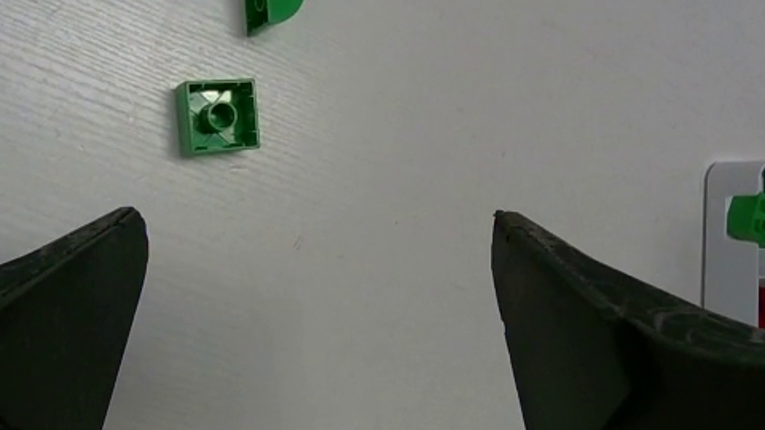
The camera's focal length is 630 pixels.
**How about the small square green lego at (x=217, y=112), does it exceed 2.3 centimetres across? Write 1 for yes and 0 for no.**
1

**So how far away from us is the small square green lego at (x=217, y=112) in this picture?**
28 centimetres

